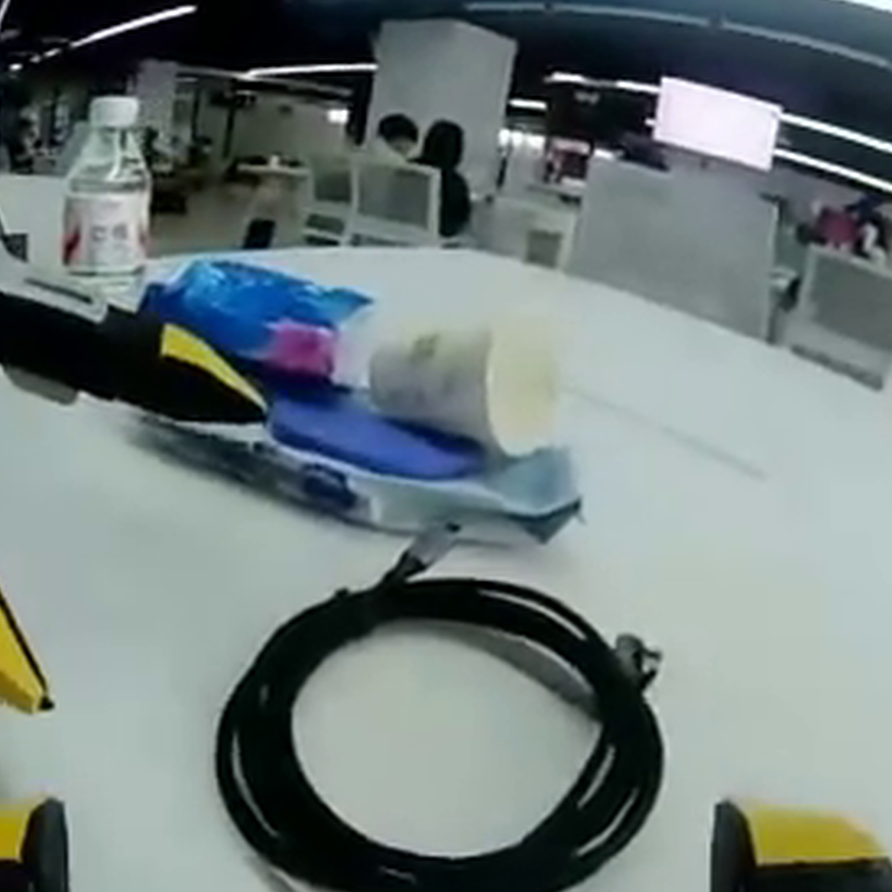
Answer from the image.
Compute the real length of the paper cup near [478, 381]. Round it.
The physical length of the paper cup near [478, 381] comes to roughly 10 cm.

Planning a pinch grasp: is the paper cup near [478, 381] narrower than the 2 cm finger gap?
no

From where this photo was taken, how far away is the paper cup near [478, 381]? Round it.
The z-distance from the camera to the paper cup near [478, 381] is 31 cm.

